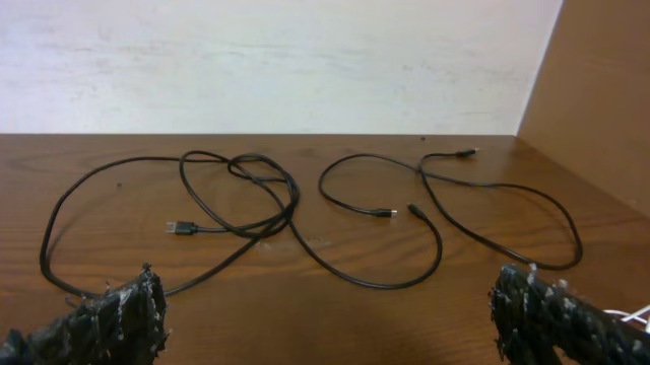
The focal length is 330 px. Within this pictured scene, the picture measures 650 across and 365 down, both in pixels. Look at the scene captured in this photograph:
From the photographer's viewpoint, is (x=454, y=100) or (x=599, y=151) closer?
(x=599, y=151)

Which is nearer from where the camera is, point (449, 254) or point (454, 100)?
point (449, 254)

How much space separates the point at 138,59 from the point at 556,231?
644 mm

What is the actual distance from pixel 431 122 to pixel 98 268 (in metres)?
0.578

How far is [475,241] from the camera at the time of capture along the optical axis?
1.269 ft

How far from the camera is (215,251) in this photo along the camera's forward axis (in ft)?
1.117

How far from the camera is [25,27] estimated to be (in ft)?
1.541

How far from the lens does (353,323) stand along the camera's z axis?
0.280m

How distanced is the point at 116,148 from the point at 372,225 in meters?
0.417

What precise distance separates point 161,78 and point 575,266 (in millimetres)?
624

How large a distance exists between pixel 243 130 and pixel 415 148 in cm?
31.5

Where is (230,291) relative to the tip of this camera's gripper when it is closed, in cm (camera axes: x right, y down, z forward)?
(-8.3, 6.6, 20.4)

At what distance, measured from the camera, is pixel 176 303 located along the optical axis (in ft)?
0.932

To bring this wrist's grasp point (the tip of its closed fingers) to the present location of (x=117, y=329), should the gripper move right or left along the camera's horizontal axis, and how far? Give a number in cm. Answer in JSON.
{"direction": "left", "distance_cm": 4.7}

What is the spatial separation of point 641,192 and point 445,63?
1.140 ft

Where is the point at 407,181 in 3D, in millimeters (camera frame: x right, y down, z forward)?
(129, 1, 496)

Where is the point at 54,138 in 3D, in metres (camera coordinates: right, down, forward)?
(-0.437, -0.070, 0.532)

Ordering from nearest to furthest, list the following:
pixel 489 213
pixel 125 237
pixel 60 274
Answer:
pixel 60 274, pixel 125 237, pixel 489 213

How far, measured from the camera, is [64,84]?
1.688 feet

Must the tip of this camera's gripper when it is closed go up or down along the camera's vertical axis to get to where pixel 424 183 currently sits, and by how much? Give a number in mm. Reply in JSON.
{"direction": "up", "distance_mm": 32}

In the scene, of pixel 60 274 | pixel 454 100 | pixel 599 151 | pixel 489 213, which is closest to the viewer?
pixel 60 274

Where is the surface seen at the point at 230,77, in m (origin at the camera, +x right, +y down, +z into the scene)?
(-0.153, -0.172, 0.546)

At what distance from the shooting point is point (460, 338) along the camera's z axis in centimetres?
27.5

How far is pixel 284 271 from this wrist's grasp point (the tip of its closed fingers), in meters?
0.240

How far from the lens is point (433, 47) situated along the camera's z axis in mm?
570

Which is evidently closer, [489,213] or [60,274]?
[60,274]

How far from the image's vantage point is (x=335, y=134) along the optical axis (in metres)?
0.629
